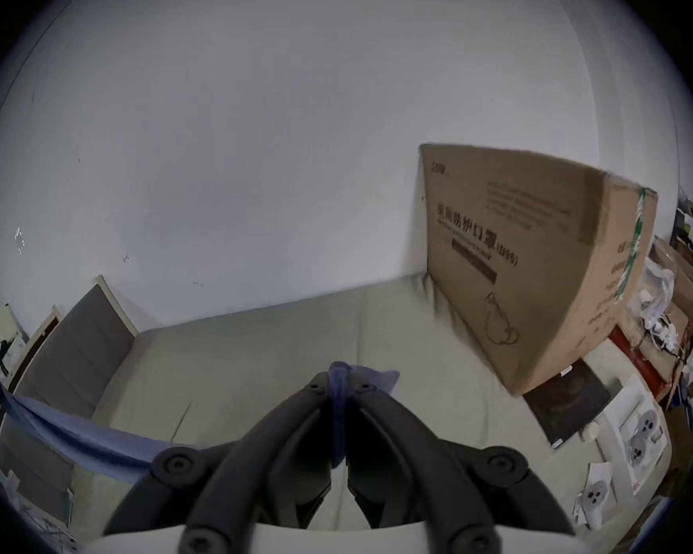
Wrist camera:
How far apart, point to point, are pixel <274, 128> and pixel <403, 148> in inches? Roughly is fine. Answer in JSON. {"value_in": 16}
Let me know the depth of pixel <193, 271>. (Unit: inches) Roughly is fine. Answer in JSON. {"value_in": 30}
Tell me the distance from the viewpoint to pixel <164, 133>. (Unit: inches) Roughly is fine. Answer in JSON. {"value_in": 19}
